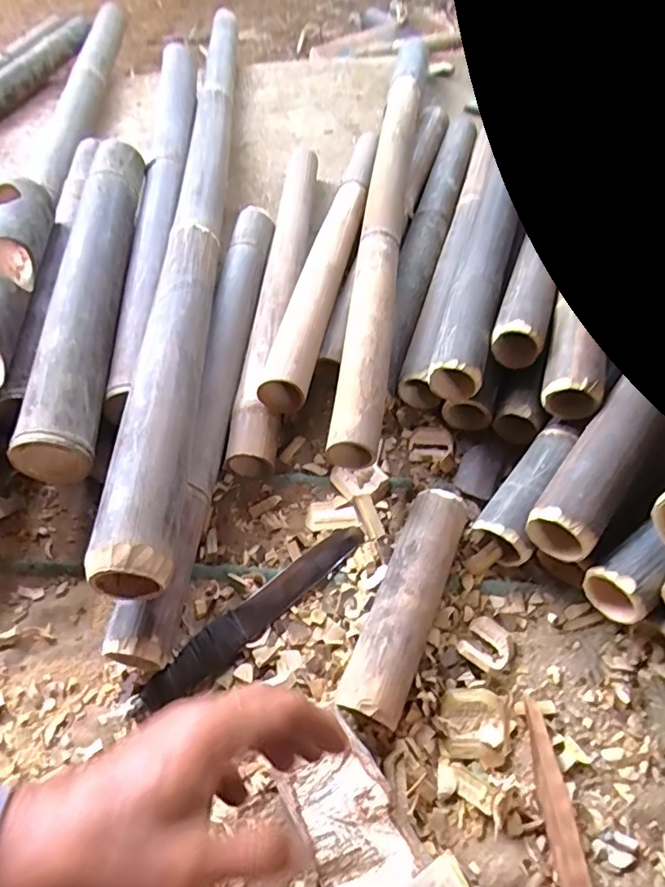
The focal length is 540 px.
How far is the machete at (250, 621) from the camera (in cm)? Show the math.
Edges: (147, 713), (341, 529)
Real size ≈ 26.4 cm
Size in the image = √((341 − 147)² + (713 − 529)²) = 267 px
Depth = focal length × real size ÷ size in the image = 540 × 26.4 ÷ 267 = 53.4 cm
